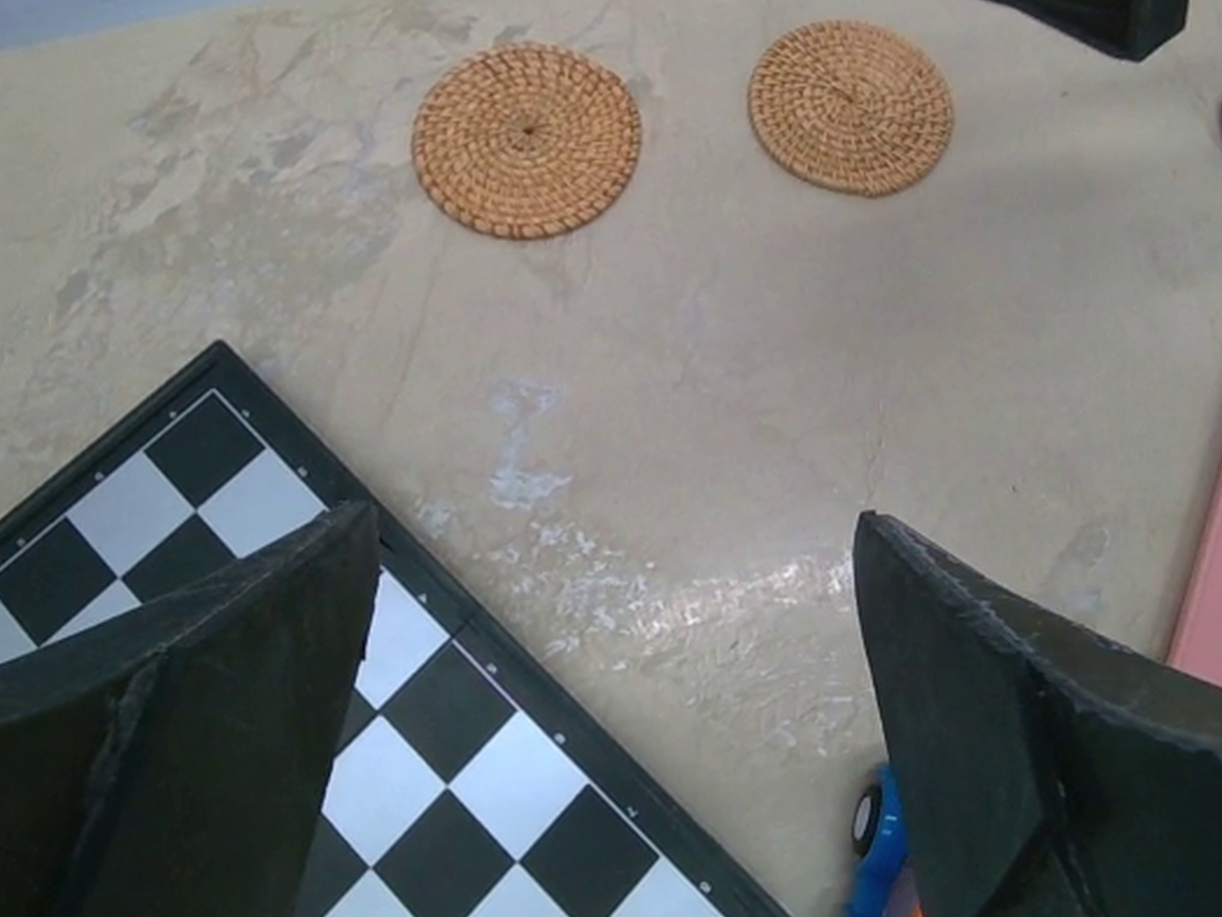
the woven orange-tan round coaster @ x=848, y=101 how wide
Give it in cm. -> Around 9.8 centimetres
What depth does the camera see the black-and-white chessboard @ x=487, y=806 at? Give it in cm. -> Around 31.6 centimetres
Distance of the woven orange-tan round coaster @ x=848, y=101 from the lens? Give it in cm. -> Around 44.0 centimetres
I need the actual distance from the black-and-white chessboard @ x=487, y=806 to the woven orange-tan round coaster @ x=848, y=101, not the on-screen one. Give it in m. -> Around 0.346 metres
